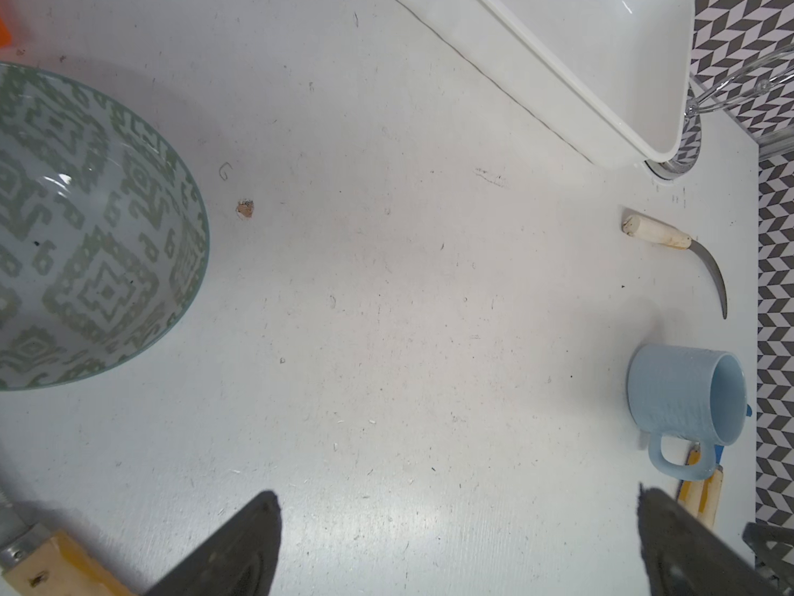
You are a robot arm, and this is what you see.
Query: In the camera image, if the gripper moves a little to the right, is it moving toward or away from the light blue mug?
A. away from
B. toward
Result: B
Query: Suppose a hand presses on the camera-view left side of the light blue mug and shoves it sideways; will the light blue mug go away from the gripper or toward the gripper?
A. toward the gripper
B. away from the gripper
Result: B
